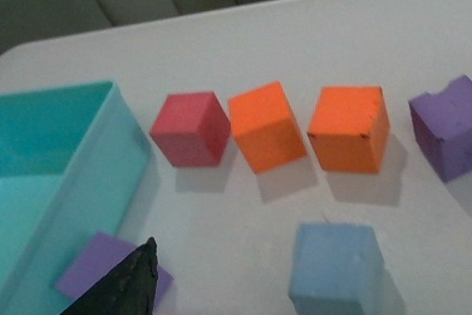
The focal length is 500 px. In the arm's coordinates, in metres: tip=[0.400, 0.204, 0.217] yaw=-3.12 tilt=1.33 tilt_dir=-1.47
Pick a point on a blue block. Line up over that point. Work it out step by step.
Blue block: pixel (334, 274)
Spot straight below the gripper: below the image
Offset right in the image ≈ -0.055 m
Offset up in the image ≈ 0.133 m
Image right, in the arm's axes = (cos(yaw), sin(yaw)) = (cos(-3.12), sin(-3.12)) = (-1.000, -0.022)
Image up, in the arm's axes = (-sin(yaw), cos(yaw)) = (0.022, -1.000)
Move = offset right * image right + offset up * image up = -0.055 * (-1.000, -0.022) + 0.133 * (0.022, -1.000) = (0.058, -0.132) m
Goal = tip + move = (0.400, 0.204) + (0.058, -0.132) = (0.458, 0.072) m
Length of the move = sqrt(0.058^2 + (-0.132)^2) = 0.144 m
Lined up already (within 0.02 m)? 0.144 >= 0.02, so no
